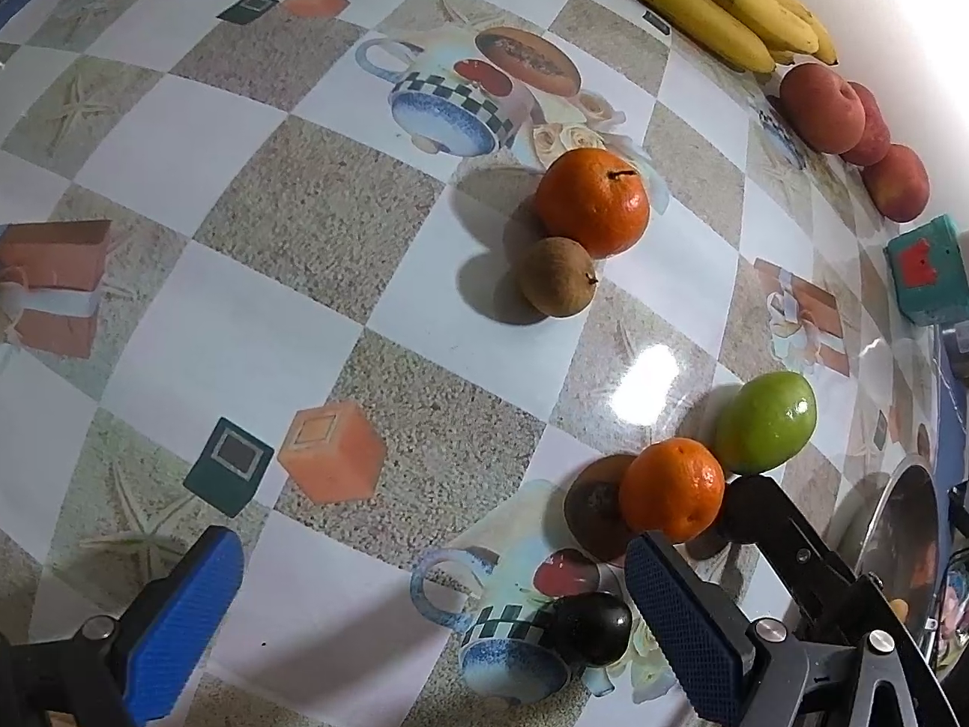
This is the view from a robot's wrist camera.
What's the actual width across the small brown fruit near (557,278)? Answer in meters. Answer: approximately 0.026 m
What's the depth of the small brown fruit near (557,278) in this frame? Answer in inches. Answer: approximately 5.2 in
